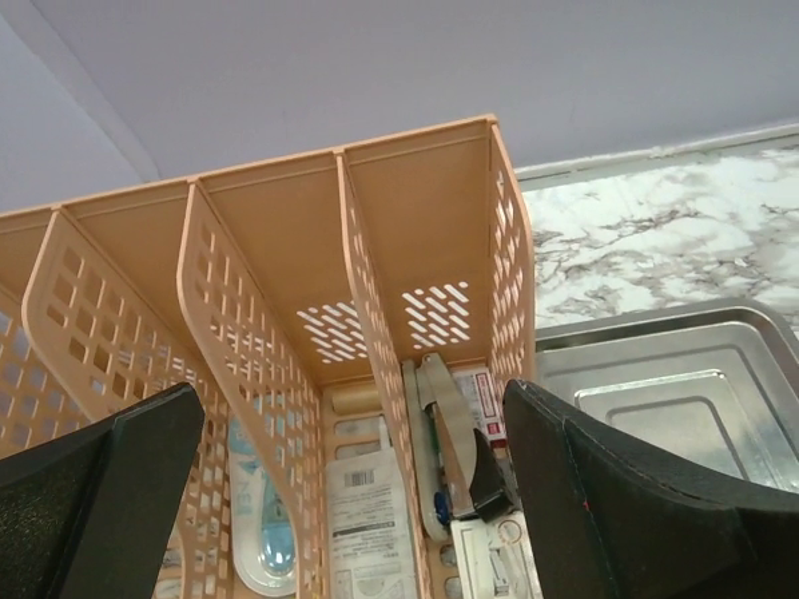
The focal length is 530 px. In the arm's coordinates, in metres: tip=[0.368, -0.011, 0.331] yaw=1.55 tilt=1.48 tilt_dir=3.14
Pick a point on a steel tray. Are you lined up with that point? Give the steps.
Steel tray: at (699, 380)
Where the gripper would land if it went straight down: (422, 559)
Error right in the image: about 0.243 m
Error up in the image: about 0.150 m
Image right, in the arm's axes = (cos(yaw), sin(yaw)) = (cos(1.55), sin(1.55)) = (0.021, 1.000)
Image up, in the arm's axes = (-sin(yaw), cos(yaw)) = (-1.000, 0.021)
Move = error right * image right + error up * image up = 0.243 * (0.021, 1.000) + 0.150 * (-1.000, 0.021) = (-0.145, 0.246) m
Target = tip + move = (0.368, -0.011) + (-0.145, 0.246) = (0.223, 0.235) m
Length of the move = sqrt((-0.145)^2 + 0.246^2) = 0.286 m
Lined up (within 0.02 m)? 0.286 >= 0.02, so no
